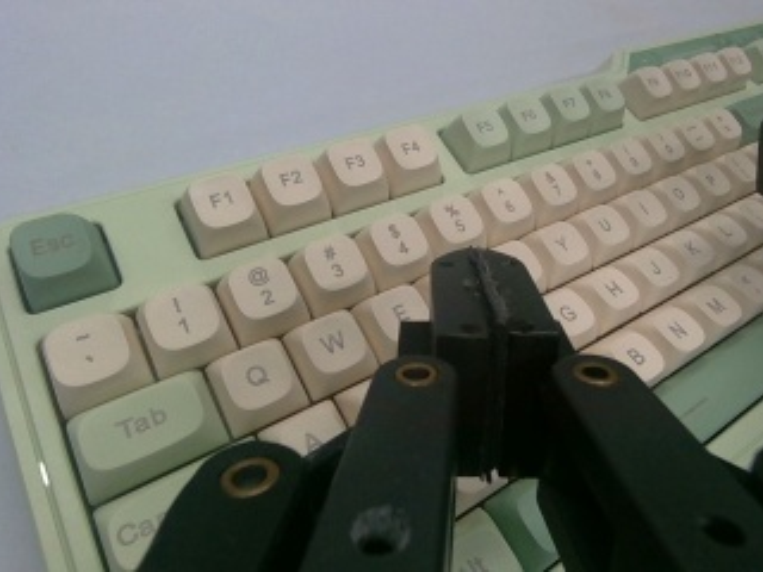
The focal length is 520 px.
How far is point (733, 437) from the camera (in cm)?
14.0
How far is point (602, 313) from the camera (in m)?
0.145
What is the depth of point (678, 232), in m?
0.171
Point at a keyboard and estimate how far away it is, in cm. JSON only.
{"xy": [196, 301], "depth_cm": 11.6}
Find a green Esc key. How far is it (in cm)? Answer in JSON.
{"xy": [63, 260], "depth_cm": 11.3}
